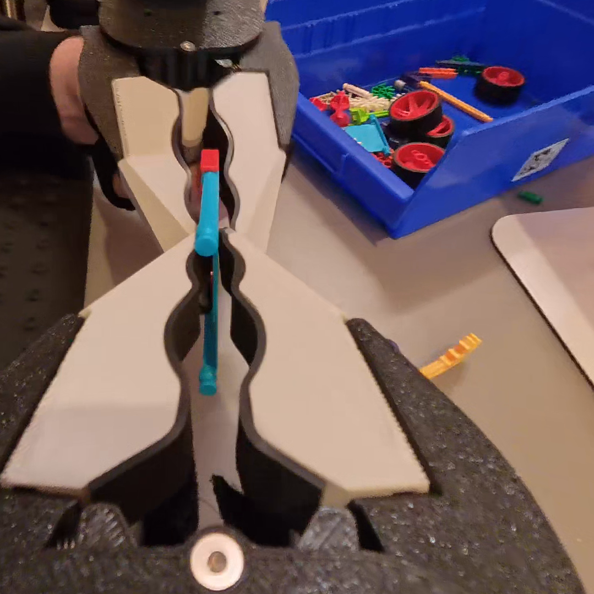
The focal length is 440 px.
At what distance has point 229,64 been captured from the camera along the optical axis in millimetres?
184

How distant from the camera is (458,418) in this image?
0.081 m

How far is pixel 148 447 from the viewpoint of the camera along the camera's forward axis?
6.6 cm

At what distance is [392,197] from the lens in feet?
1.019

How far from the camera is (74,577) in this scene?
0.047 meters

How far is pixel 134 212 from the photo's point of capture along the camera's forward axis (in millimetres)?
334

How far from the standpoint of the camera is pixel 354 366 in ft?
0.287

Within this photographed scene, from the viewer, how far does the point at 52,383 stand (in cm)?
7.3

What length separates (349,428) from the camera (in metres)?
0.075
